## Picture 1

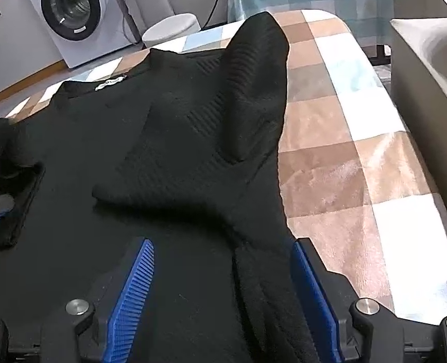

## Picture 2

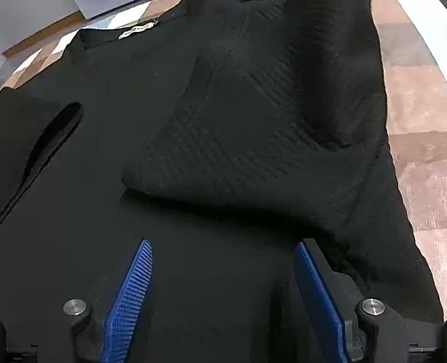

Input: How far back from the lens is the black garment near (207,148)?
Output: About 214 millimetres from the camera.
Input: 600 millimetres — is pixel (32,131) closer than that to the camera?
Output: Yes.
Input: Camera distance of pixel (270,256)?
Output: 156 millimetres.
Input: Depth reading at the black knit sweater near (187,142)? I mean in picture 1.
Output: I'd estimate 305 millimetres.
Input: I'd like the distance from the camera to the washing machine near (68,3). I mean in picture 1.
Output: 1900 millimetres from the camera.
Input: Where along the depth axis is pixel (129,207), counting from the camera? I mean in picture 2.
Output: It's roughly 215 millimetres from the lens.
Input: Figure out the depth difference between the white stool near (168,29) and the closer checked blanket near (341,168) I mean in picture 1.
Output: Estimated 1301 millimetres.
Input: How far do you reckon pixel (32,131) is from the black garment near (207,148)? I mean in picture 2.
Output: Approximately 246 millimetres.
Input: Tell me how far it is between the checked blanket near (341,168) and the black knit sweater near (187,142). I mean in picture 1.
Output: It's about 149 millimetres.
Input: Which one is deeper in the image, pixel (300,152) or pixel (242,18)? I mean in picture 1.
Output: Pixel (242,18) is deeper.
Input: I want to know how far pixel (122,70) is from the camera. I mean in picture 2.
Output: I'd say 342 millimetres.
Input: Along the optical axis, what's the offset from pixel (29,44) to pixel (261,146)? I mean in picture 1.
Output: Around -2000 millimetres, I think.
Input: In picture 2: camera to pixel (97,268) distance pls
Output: The depth is 195 millimetres.
